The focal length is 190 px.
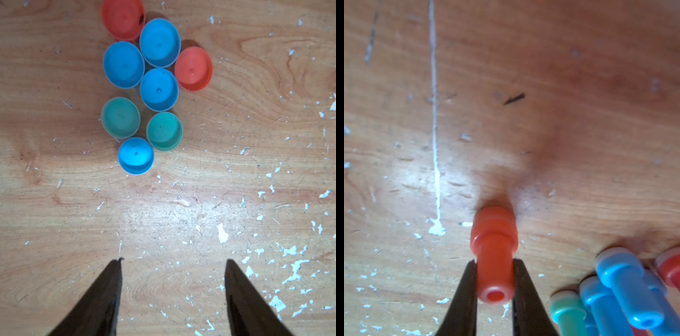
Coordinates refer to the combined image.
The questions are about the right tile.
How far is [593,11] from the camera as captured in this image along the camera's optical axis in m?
0.07

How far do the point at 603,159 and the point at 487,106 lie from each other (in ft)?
0.20

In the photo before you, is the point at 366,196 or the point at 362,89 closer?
the point at 362,89

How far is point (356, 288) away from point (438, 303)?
6.3cm

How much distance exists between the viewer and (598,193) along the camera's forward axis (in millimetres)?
109

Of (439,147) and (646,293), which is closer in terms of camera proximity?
(439,147)

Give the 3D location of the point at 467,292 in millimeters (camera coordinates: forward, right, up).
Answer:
(72, -18, -45)

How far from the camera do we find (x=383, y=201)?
100 millimetres

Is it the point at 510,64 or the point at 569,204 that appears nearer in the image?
the point at 510,64

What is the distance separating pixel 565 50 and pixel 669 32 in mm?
38

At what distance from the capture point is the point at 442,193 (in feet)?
0.33

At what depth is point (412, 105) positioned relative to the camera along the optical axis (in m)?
0.08

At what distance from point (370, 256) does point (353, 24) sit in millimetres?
125

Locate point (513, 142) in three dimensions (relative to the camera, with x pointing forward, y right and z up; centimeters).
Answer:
(9.0, 0.0, 1.2)

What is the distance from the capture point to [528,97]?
0.265 ft

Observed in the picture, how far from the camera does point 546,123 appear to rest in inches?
3.41

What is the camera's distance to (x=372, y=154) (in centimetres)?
8.6
